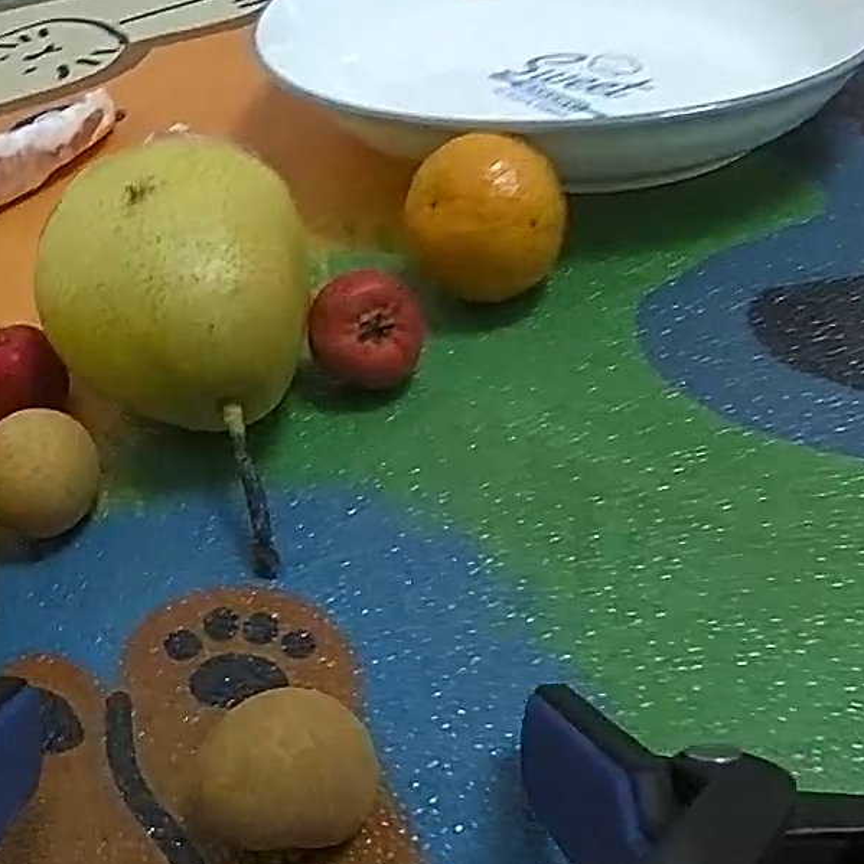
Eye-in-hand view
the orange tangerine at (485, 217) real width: 0.037 metres
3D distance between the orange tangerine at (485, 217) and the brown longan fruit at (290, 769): 0.135 metres
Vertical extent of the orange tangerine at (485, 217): 0.038 metres
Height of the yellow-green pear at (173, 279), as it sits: 0.058 metres
